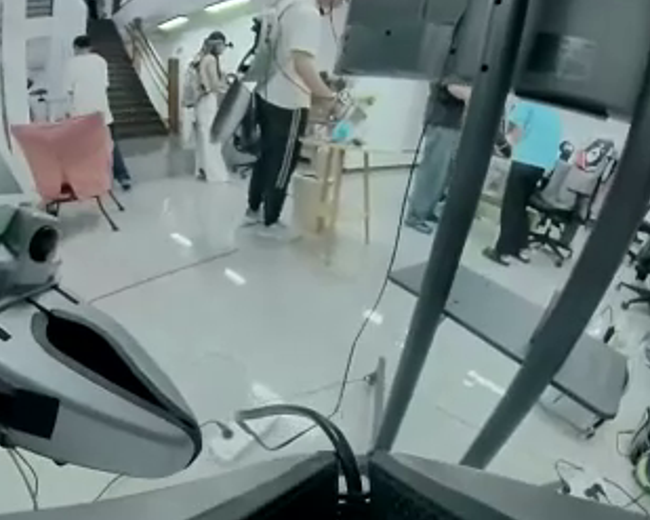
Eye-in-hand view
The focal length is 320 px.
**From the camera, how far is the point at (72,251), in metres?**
2.29

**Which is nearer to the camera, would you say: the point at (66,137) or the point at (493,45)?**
point at (493,45)

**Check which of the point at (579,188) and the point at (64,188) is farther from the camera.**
point at (579,188)

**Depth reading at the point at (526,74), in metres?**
0.38

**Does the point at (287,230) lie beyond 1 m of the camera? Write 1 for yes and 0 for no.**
1

